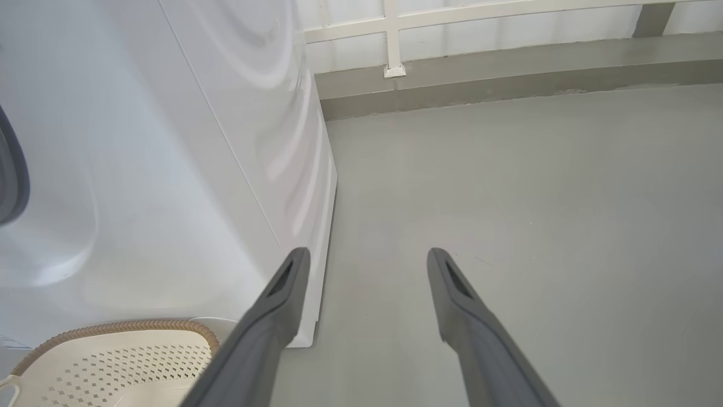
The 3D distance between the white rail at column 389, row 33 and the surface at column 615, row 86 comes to 68.5 cm.
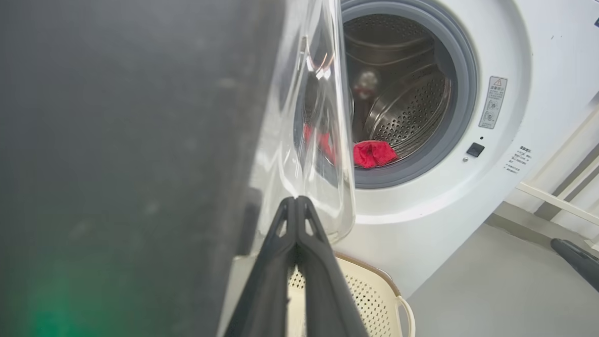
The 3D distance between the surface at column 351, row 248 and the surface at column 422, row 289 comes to 35.1 cm.
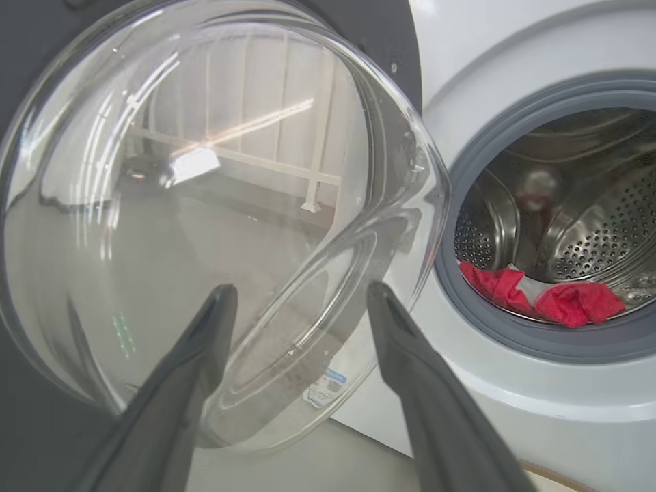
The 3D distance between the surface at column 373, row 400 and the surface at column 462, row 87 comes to 49.8 cm.
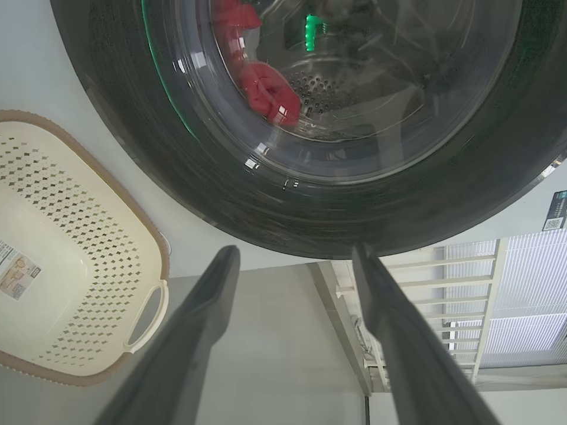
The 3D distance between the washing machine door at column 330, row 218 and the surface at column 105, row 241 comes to 36.0 cm.
